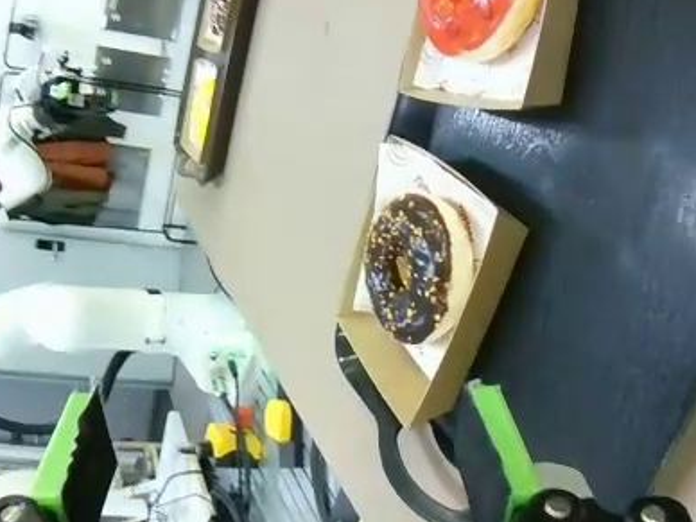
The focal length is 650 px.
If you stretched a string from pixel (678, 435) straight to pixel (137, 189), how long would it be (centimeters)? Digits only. 457.3
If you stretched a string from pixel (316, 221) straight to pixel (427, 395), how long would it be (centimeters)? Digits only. 27.9
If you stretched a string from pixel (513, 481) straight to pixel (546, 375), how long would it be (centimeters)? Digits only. 24.4
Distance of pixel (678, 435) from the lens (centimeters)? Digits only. 24.6
